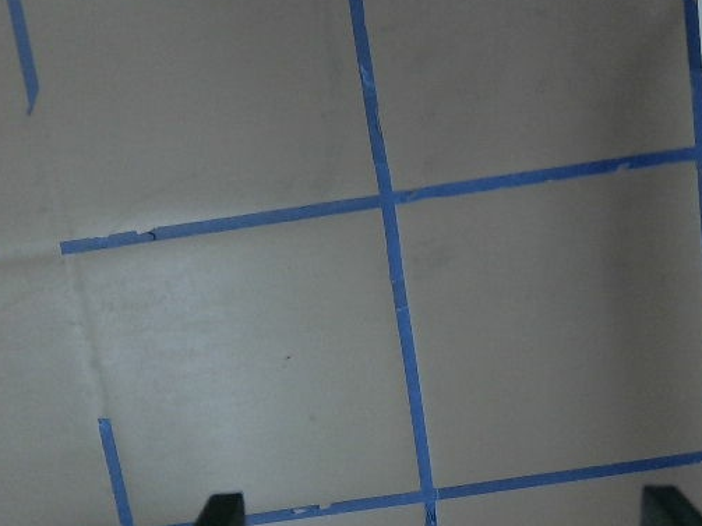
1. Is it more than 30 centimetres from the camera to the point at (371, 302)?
Yes
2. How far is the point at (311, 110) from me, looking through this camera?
48 centimetres
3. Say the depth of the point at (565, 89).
47 centimetres
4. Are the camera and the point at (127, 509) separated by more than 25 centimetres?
Yes
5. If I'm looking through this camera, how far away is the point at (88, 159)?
50 centimetres
